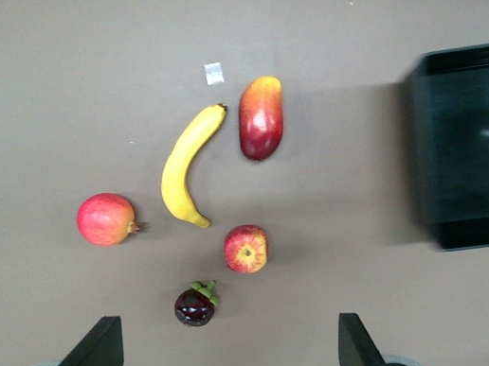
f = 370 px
Input: How far is the banana displaced vertically from the end effector's aim, in the end effector frame (inches)? Digits only. Count up as positive.
Output: 0.3
Input: Measure the sideways offset of the banana from the jaws. Answer in inches. Digits only. Count right as positive.
Output: -4.1
Input: remaining gripper advance to the apple located at (x=245, y=242) (inches)? Digits only.
Output: 14.3
Input: how much further forward from the gripper tips to the banana
Answer in inches. Digits only.
Output: 14.8
